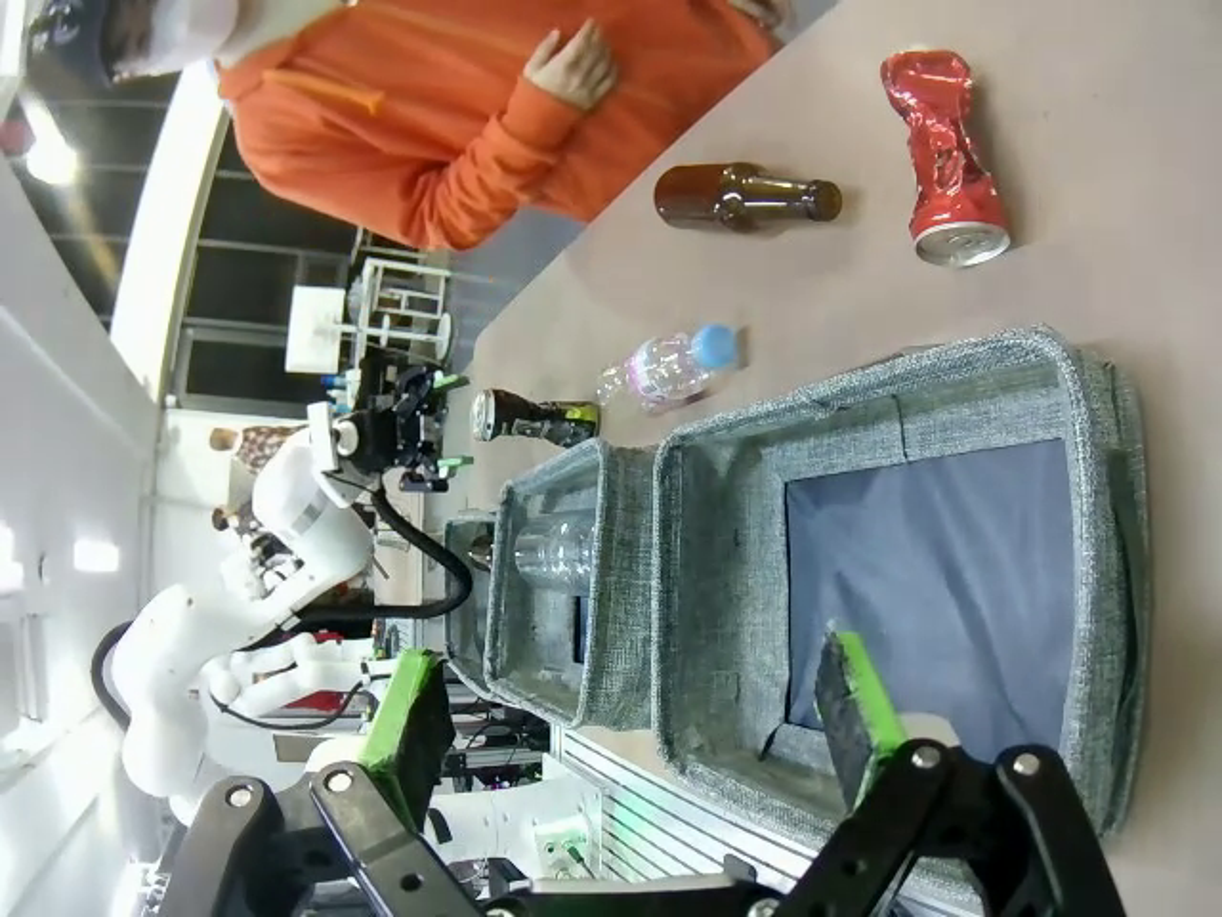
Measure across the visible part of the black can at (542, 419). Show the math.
True size ~ 13.4 cm
Edges: (471, 414), (597, 423)
Size in pixels = sqrt((597 - 471)**2 + (423 - 414)**2) = 126 px
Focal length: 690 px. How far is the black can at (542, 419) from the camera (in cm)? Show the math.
Depth = focal length * true size / size in pixels = 690 * 13.4 / 126 = 73.4 cm
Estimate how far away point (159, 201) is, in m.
4.548
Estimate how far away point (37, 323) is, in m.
2.519
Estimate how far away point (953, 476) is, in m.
0.328
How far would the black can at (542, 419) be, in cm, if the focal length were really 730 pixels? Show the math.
Depth = focal length * true size / size in pixels = 730 * 13.4 / 126 = 77.6 cm
